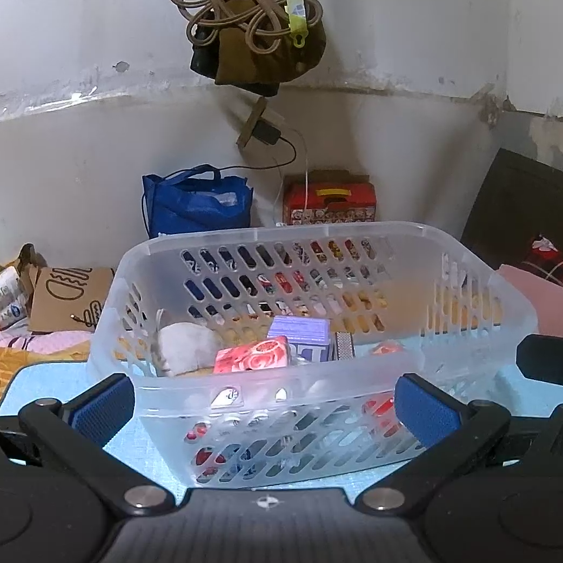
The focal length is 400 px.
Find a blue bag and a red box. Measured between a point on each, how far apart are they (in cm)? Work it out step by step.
Blue bag: pixel (199, 200), depth ≈ 92.3 cm
Red box: pixel (329, 200), depth ≈ 109.9 cm
Gap across the image ≈ 33.5 cm
Depth gap = 109.9 - 92.3 = 17.6 cm
Straight-line distance = sqrt(gap across the image^2 + depth gap^2) = sqrt(33.5^2 + 17.6^2) = 37.8 cm
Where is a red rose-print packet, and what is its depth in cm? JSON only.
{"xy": [253, 355], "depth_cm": 28.1}
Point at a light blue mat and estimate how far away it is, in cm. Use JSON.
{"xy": [48, 378], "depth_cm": 36.5}
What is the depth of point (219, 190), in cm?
97.0
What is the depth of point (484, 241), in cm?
118.2
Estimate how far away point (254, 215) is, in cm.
112.4
